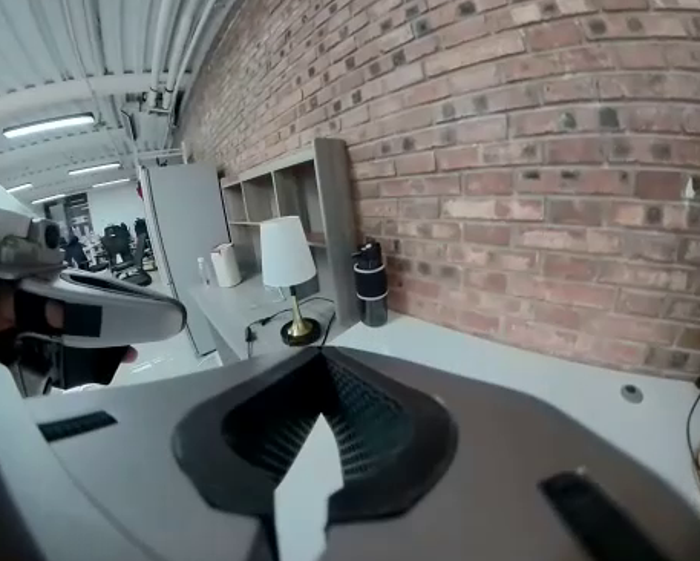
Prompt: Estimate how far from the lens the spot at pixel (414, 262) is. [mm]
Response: 672

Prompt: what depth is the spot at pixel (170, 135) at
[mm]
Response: 2652

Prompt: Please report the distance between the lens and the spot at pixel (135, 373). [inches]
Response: 59

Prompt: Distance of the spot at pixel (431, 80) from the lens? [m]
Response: 0.42

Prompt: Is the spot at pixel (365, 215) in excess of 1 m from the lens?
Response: No.

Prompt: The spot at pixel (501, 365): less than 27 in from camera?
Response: Yes.

